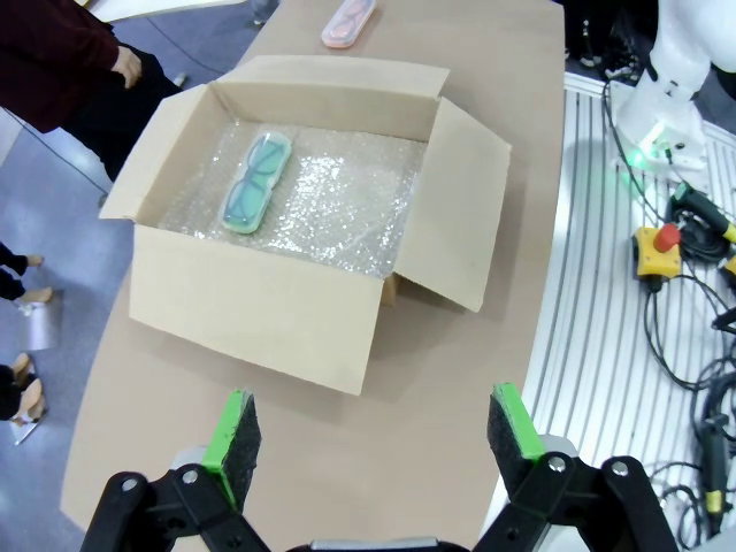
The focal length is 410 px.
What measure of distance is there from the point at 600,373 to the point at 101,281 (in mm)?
1890

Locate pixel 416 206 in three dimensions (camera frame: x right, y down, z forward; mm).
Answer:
(44, -96, 433)

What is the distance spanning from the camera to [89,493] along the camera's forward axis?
48.0cm

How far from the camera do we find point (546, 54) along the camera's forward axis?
24.67 inches

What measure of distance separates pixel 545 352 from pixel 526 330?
16.3 centimetres

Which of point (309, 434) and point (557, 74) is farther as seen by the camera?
point (557, 74)

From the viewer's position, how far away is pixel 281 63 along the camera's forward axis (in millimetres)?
555

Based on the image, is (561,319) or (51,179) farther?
(51,179)

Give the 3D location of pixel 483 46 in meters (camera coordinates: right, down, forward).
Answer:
(0.195, -0.452, 0.641)

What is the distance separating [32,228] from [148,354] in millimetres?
2089

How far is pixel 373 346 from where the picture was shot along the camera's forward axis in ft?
1.659

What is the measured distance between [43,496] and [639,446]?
2249 millimetres

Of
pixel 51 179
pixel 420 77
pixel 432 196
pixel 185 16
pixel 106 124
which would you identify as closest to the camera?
pixel 432 196

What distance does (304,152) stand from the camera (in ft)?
1.963

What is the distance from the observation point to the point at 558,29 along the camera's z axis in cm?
64.9

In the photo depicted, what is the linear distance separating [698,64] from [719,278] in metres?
0.408

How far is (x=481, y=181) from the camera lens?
1.592 ft

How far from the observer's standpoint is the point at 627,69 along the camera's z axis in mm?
1558

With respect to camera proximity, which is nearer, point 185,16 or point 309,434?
point 309,434

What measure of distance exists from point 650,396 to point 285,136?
28.80 inches

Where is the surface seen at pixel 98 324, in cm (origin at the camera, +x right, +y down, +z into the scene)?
(-120.8, 12.3, 152.7)

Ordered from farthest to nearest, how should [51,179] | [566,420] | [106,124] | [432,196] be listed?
[51,179], [106,124], [566,420], [432,196]

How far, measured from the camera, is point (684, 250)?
2.077 feet
